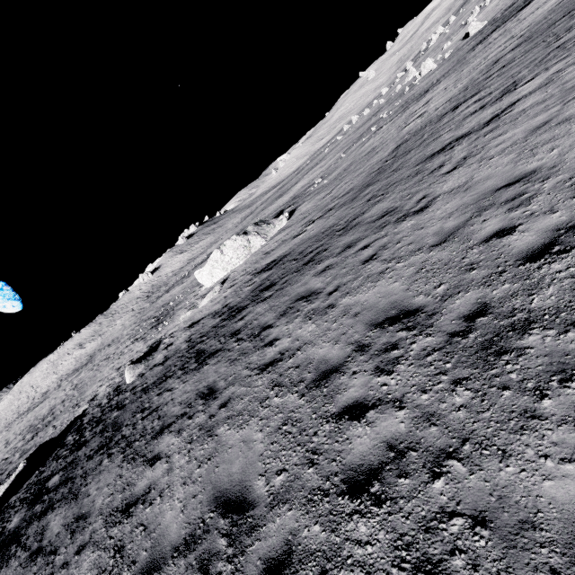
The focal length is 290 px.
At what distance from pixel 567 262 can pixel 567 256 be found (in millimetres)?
136

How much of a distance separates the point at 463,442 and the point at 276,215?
33.6 m

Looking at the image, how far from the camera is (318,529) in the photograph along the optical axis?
10.9 ft

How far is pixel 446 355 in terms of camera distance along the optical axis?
158 inches

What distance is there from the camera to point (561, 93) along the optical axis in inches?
304

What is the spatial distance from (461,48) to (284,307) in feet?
134

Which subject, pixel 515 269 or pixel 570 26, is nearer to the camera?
pixel 515 269

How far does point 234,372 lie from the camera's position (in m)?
8.27

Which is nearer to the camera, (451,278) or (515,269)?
(515,269)

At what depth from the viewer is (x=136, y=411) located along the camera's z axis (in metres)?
11.4

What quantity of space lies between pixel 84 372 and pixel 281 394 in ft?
153

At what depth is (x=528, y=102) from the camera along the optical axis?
8688 mm

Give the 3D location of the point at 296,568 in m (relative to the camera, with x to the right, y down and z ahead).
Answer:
(0.09, 3.08, 3.16)

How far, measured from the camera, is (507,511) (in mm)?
2395

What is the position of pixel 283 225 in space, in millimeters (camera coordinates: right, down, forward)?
(-350, -5335, 24922)

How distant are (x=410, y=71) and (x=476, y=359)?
5891cm

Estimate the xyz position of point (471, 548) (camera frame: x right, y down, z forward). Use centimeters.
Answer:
(151, 215, 237)

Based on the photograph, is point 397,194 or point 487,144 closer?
point 487,144

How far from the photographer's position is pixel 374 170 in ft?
54.2

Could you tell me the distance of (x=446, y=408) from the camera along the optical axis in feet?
11.2

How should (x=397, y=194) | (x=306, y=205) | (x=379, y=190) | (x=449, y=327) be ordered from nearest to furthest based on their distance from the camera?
1. (x=449, y=327)
2. (x=397, y=194)
3. (x=379, y=190)
4. (x=306, y=205)

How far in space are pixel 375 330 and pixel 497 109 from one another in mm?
10139

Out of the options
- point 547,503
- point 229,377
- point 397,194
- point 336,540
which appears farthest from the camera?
point 397,194
